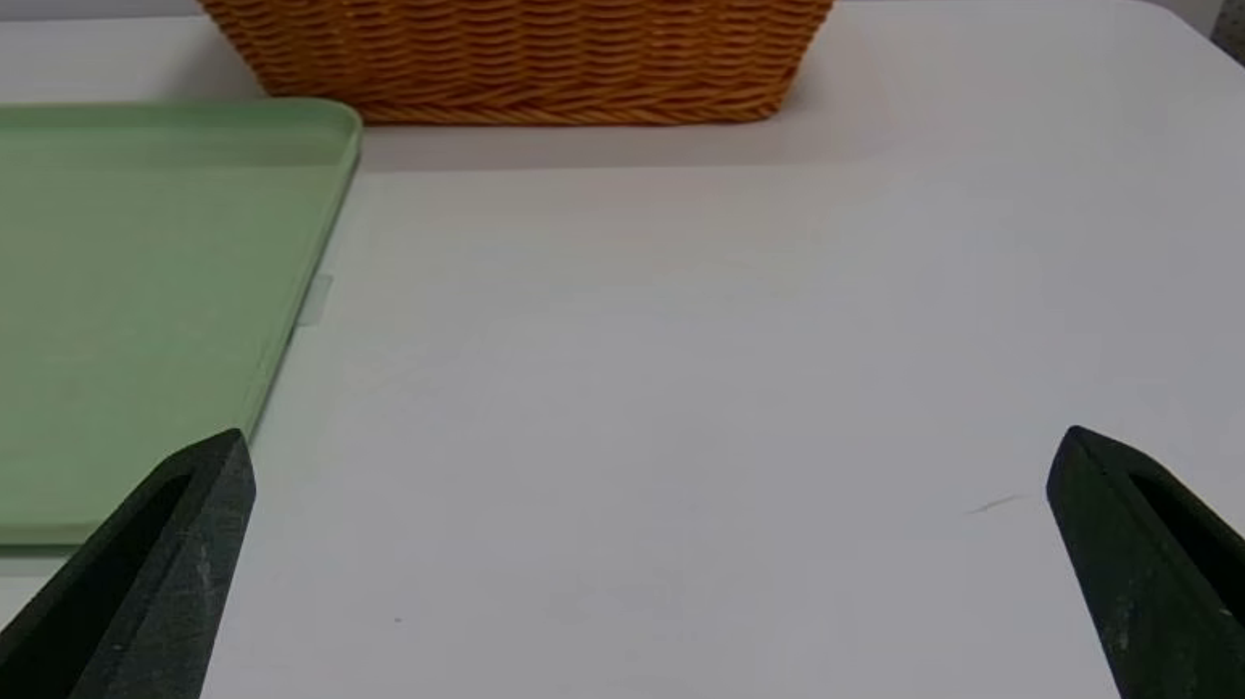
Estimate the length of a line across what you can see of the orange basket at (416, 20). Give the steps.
True size ≈ 24.1 cm
Edge pixels: (216, 22), (822, 22)
Size in pixels = 822 − 216 = 606 px
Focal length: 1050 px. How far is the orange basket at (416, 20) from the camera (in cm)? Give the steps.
Depth = focal length × true size / size in pixels = 1050 × 24.1 / 606 = 41.8 cm
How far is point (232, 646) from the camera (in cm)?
24.1
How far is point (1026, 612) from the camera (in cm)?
24.1
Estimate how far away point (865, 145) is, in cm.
42.9
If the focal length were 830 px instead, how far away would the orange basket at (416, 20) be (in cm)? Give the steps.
Depth = focal length × true size / size in pixels = 830 × 24.1 / 606 = 33.0 cm
